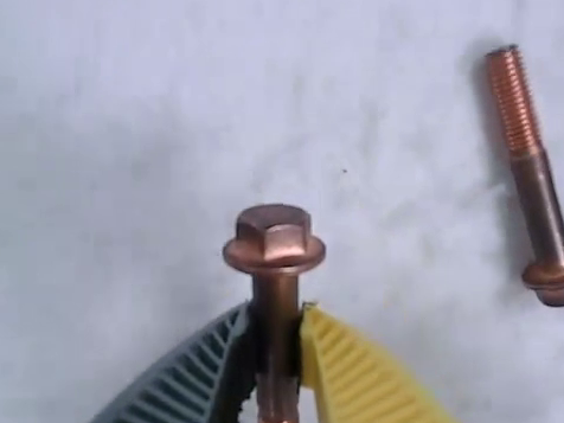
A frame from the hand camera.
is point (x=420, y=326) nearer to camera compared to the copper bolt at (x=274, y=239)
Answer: No
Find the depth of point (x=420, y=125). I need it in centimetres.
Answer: It's 14.9 cm away.
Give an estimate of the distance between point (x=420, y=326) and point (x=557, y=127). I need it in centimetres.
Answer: It's about 7.0 cm.
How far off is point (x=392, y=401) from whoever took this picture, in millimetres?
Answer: Approximately 90 mm.
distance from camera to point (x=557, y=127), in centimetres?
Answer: About 14.8 cm.
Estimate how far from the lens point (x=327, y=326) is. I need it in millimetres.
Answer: It's roughly 112 mm from the lens.
